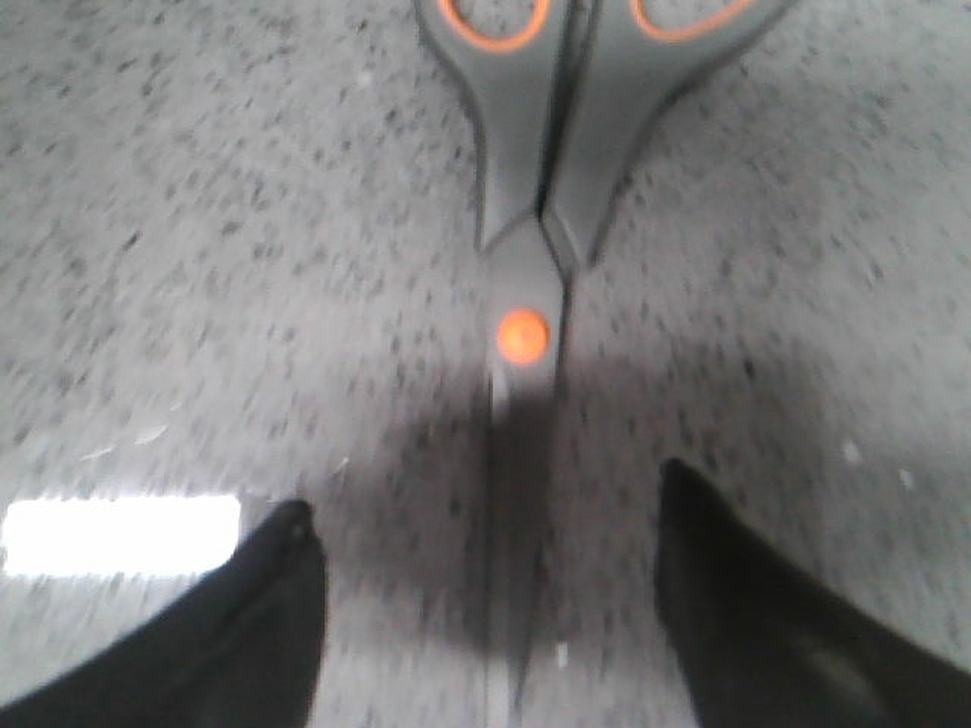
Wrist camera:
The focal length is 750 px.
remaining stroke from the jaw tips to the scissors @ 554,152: 5.6 centimeters
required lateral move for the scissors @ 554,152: Right
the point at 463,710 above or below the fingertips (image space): Below
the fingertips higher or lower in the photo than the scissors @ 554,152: Lower
